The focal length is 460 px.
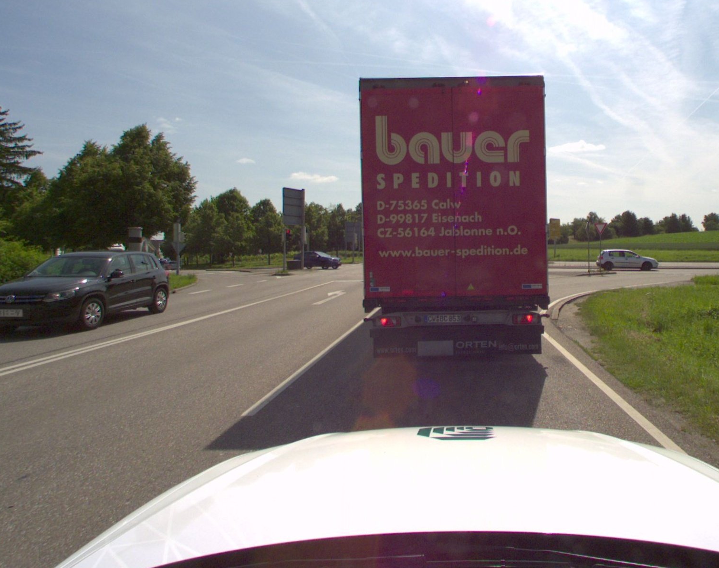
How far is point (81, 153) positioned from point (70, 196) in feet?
17.7

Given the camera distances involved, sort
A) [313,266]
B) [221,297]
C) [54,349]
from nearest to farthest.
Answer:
1. [54,349]
2. [221,297]
3. [313,266]

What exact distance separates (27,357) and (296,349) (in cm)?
392

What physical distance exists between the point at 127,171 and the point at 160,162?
267 centimetres

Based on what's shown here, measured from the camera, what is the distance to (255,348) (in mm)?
7991

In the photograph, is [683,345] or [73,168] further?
[73,168]

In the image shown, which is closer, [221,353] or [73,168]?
[221,353]

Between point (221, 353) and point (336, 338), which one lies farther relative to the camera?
point (336, 338)

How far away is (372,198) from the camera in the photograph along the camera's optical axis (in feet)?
21.1

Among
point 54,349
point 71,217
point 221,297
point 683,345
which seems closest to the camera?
point 683,345

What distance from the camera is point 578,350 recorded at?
6437 millimetres

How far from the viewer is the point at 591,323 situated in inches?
357

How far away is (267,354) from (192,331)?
3115 millimetres

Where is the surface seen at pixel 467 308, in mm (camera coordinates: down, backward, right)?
(460, -8434, 2052)

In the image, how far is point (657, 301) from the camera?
1233 centimetres

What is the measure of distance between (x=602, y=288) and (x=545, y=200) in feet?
47.3

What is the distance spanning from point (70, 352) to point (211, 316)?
398 cm

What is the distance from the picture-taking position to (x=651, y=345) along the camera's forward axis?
22.1 feet

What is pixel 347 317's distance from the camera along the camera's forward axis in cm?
1117

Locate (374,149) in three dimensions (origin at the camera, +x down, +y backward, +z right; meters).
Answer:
(-1.85, -6.38, 0.25)

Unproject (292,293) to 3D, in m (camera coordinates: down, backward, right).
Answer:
(0.30, -18.14, -2.31)

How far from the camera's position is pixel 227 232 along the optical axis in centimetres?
7864

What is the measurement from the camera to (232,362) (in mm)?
7111
